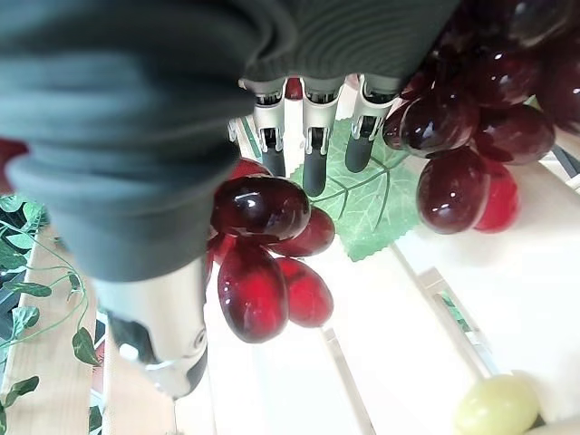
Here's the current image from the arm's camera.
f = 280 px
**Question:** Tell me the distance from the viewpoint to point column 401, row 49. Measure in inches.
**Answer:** Roughly 3.4 inches

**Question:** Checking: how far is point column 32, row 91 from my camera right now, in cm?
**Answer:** Roughly 6.8 centimeters

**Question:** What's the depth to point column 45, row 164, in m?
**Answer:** Roughly 0.084 meters

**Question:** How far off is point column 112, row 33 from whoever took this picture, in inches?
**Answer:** Roughly 2.0 inches

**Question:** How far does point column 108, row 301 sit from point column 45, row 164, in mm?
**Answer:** Roughly 51 millimeters

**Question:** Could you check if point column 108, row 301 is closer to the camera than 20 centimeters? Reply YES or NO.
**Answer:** YES

